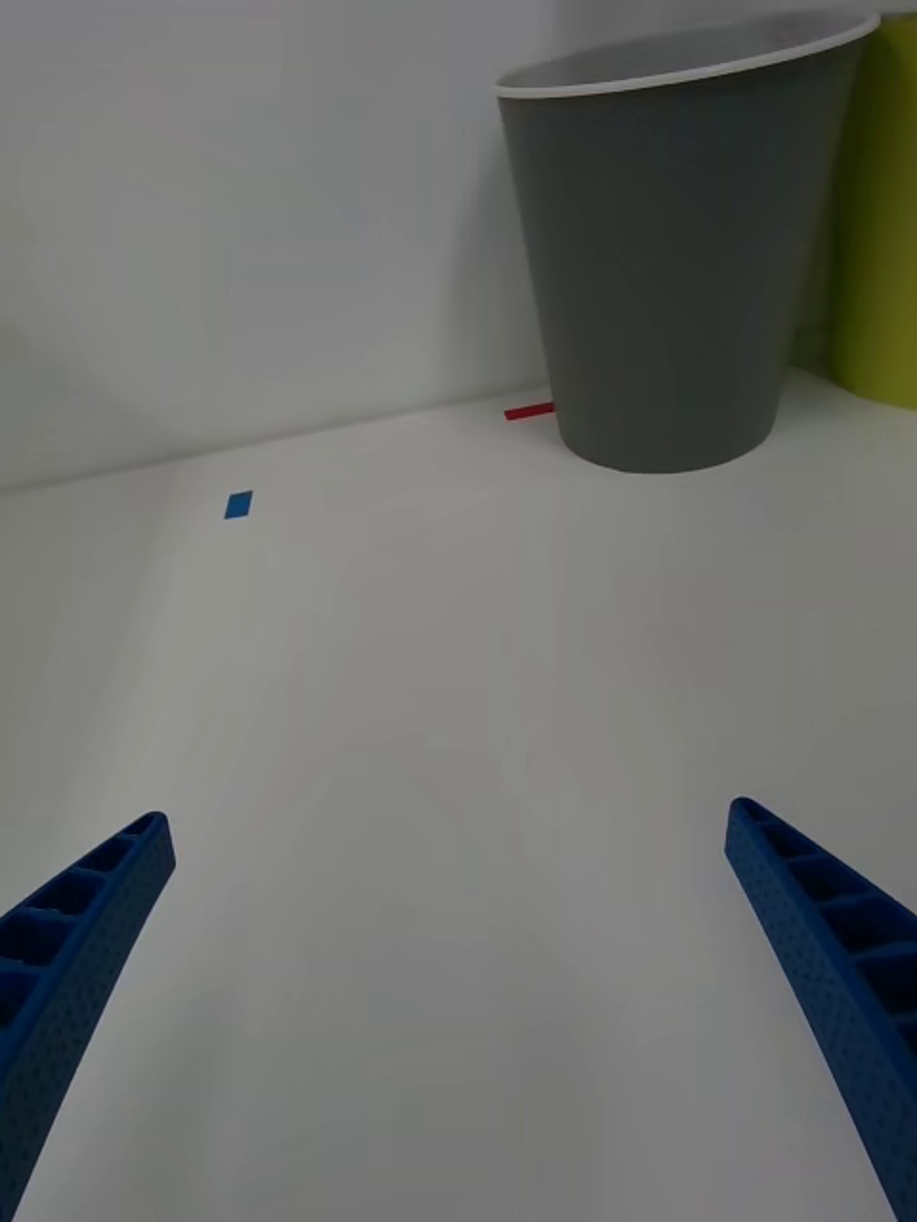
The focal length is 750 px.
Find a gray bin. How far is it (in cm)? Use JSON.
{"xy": [669, 270], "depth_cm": 41.1}
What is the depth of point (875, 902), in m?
0.124
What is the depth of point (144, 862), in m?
0.150
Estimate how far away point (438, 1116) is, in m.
0.240
